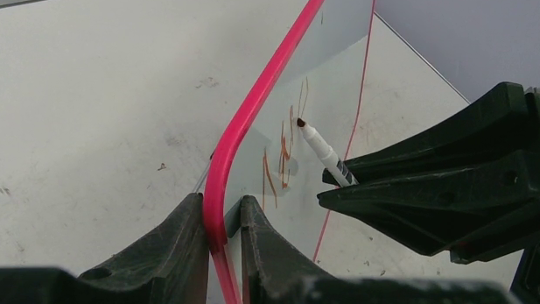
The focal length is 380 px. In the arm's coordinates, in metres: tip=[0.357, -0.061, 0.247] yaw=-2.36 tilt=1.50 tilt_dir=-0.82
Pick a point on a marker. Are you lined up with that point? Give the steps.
Marker: at (328, 157)
Going straight down, the gripper lands at: (222, 202)
Gap right in the image ≈ 0.079 m
Gap up in the image ≈ 0.063 m
Image right, in the arm's axes = (cos(yaw), sin(yaw)) = (cos(-2.36), sin(-2.36)) = (-0.710, -0.704)
Image up, in the arm's axes = (-sin(yaw), cos(yaw)) = (0.704, -0.710)
Move = gap right × image right + gap up × image up = 0.079 × (-0.710, -0.704) + 0.063 × (0.704, -0.710) = (-0.012, -0.100) m
New position = tip + move = (0.357, -0.061) + (-0.012, -0.100) = (0.345, -0.161) m
Length of the move = √((-0.012)² + (-0.100)²) = 0.101 m
Lined up (within 0.02 m)? 0.101 ≥ 0.02, so no
